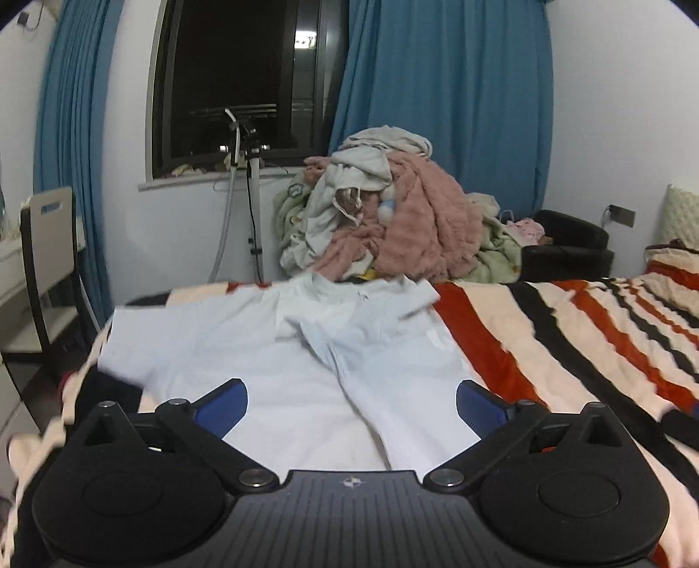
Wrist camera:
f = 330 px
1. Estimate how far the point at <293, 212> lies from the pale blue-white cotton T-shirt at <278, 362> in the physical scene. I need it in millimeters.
My estimate is 1077 millimeters.
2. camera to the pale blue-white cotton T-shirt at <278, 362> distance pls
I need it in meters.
I'd say 0.431 meters.
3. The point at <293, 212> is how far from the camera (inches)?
It's roughly 54.3 inches from the lens.
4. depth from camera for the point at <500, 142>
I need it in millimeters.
Close to 1652 millimeters.
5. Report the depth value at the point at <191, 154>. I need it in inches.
It's roughly 58.6 inches from the lens.
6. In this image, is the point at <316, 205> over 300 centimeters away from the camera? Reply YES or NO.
NO
